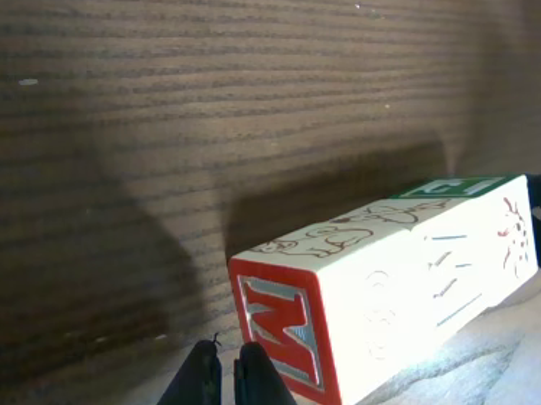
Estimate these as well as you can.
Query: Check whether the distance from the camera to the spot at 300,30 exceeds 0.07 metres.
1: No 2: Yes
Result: 2
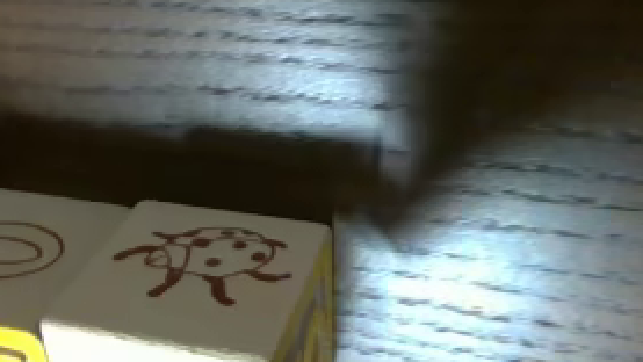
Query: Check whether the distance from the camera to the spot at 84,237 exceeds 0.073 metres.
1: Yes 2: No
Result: 1
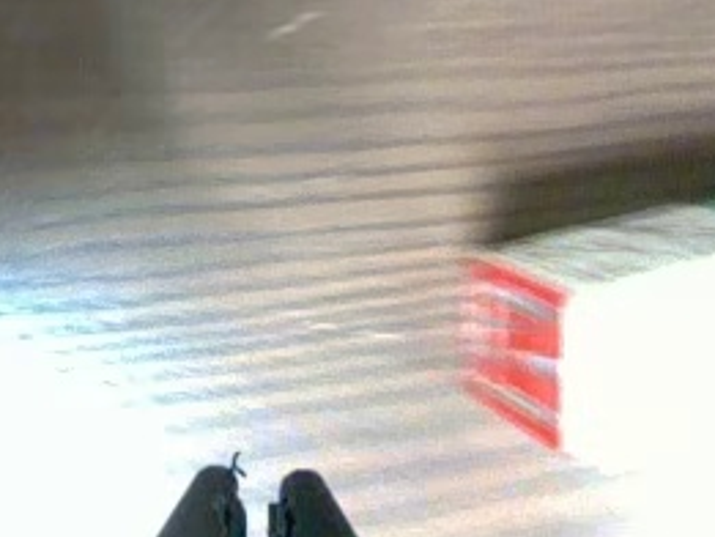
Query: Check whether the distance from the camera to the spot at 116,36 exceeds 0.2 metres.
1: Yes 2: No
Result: 2
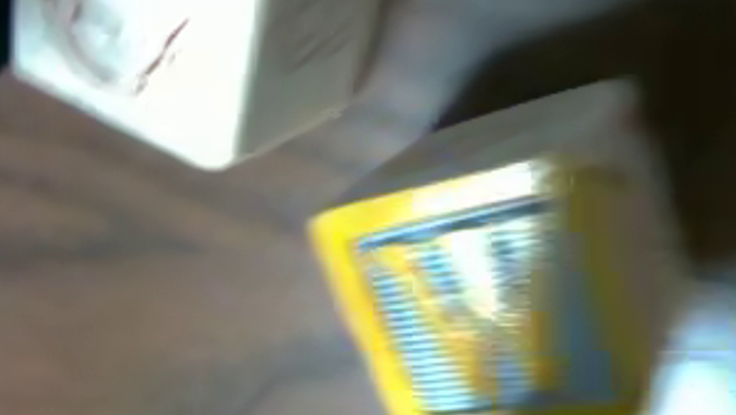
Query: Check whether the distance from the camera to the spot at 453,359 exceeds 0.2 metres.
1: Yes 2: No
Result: 2
